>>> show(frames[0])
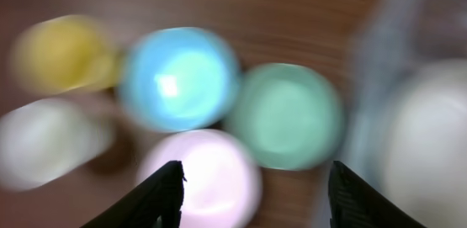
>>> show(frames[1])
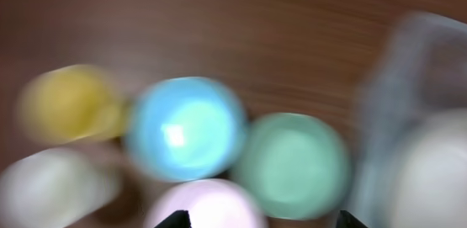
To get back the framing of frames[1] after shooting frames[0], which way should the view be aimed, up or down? up
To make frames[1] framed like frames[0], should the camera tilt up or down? down
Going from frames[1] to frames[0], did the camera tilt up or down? down
